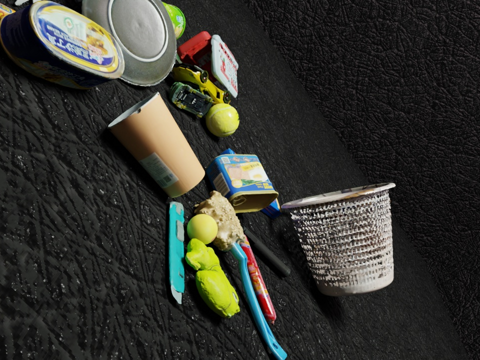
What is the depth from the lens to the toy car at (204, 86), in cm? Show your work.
Edges: (174, 66), (230, 100)
Physical size across the view ~ 12.8 cm
Apparent size = sqrt((230 - 174)**2 + (100 - 66)**2) = 66 px
Focal length ~ 460 px
Distance = focal length * physical size / apparent size = 460 * 12.8 / 66 = 89.2 cm
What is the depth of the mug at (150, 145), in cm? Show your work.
Edges: (131, 107), (184, 194)
Physical size across the view ~ 13.1 cm
Apparent size = sqrt((184 - 131)**2 + (194 - 107)**2) = 102 px
Distance = focal length * physical size / apparent size = 460 * 13.1 / 102 = 59.1 cm
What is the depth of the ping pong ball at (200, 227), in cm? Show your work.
Edges: (186, 229), (218, 229)
Physical size across the view ~ 4.1 cm
Apparent size = 218 - 186 = 32 px
Distance = focal length * physical size / apparent size = 460 * 4.1 / 32 = 58.9 cm
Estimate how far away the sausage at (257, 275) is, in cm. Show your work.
Edges: (241, 240), (273, 323)
Physical size across the view ~ 13.3 cm
Apparent size = sqrt((273 - 241)**2 + (323 - 240)**2) = 89 px
Distance = focal length * physical size / apparent size = 460 * 13.3 / 89 = 68.7 cm
